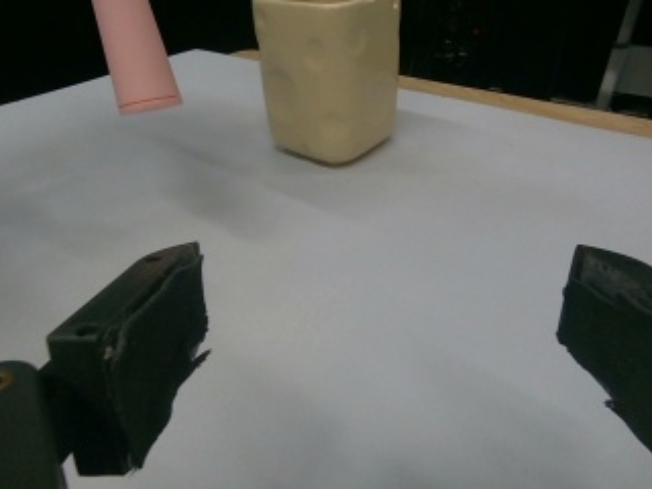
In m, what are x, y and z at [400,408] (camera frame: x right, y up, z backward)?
(0.029, -0.064, -0.172)

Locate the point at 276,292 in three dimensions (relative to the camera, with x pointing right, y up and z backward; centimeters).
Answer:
(-2.6, -2.5, -22.9)

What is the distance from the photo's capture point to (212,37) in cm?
84.1

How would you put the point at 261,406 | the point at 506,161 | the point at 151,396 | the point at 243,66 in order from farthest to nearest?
the point at 243,66 > the point at 506,161 > the point at 261,406 > the point at 151,396

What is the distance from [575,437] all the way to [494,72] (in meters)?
1.871

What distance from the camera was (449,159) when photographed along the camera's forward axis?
334mm

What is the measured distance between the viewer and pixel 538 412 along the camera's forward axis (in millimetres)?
166

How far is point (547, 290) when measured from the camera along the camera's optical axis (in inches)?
8.54

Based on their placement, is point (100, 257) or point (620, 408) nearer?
point (620, 408)

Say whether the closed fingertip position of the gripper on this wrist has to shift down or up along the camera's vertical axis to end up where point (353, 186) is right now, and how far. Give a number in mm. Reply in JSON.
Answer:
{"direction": "up", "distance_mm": 47}

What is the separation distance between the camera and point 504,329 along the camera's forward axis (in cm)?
20.0

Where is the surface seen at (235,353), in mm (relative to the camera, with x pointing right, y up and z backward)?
(-40, -49, -200)

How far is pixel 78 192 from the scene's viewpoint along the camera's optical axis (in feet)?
1.075

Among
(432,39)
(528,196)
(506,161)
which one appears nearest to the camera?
(528,196)

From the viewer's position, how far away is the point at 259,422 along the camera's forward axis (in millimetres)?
172

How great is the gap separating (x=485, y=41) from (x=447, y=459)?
6.364ft

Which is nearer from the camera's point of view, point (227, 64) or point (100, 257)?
point (100, 257)

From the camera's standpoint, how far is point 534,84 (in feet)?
5.171

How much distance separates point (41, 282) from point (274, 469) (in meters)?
0.177

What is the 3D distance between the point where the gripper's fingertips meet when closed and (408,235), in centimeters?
15.4

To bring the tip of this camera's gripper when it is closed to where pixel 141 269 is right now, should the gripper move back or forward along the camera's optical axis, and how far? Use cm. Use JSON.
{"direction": "back", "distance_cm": 3.0}

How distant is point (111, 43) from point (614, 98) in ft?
5.609

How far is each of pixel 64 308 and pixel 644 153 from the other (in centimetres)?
39.7

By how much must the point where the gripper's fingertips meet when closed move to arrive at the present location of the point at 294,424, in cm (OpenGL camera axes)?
(-2.4, -6.3, -5.8)

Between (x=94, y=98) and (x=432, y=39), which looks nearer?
(x=94, y=98)

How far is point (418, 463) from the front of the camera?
0.507 feet

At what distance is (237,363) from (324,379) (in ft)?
0.130
